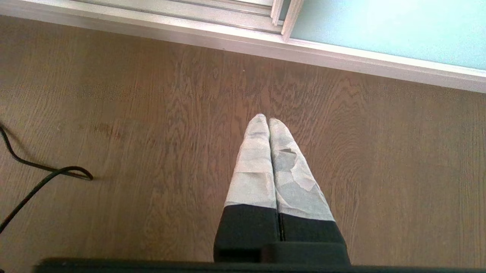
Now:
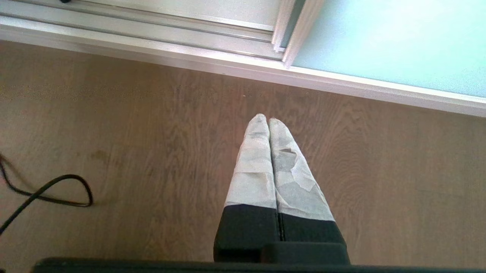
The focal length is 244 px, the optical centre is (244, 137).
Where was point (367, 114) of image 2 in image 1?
[364, 88]
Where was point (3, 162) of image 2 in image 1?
[7, 133]
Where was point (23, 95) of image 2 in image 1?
[27, 69]
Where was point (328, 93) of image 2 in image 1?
[326, 68]
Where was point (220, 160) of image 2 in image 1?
[220, 133]
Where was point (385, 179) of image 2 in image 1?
[382, 151]
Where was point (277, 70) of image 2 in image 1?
[276, 43]
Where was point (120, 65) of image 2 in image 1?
[122, 40]
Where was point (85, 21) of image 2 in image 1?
out of view
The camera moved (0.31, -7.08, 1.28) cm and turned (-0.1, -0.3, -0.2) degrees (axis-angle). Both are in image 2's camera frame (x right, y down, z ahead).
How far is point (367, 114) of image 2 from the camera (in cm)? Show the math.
In image 1: (364, 88)
Lens distortion: small
Corrected for the turn = (364, 88) rotated by (0.1, 0.3, 0.2) degrees = (366, 88)
Parallax in y = 88 - 114 = -26 px
Pixels from centre = 88 - 137 = -49 px
Depth = (focal length * move down - pixels from centre * move ahead) / parallax = (244 * (-7.08) - (-49) * 1.28) / (-26) = (-1727.52 - (-62.72)) / (-26) = -1664.8 / (-26) = 64.0 cm
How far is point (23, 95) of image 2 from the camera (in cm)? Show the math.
In image 1: (27, 69)
Lens distortion: small
Corrected for the turn = (27, 69) rotated by (0.1, 0.3, 0.2) degrees = (29, 68)
Parallax in y = 68 - 95 = -27 px
Pixels from centre = 68 - 137 = -69 px
Depth = (focal length * move down - pixels from centre * move ahead) / parallax = (244 * (-7.08) - (-69) * 1.28) / (-27) = (-1727.52 - (-88.32)) / (-27) = -1639.2 / (-27) = 60.7 cm
